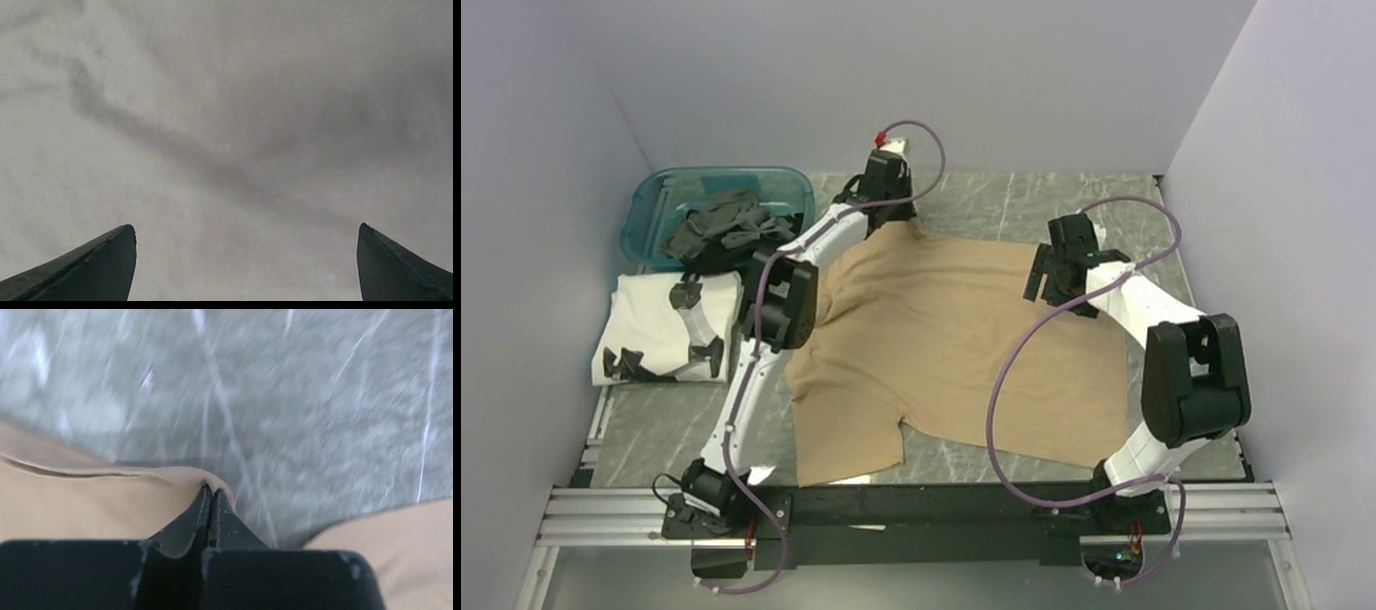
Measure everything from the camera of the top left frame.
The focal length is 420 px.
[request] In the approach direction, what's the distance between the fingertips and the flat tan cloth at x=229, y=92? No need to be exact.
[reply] About 7 cm along the axis.
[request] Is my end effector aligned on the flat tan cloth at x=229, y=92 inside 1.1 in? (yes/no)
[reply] Yes
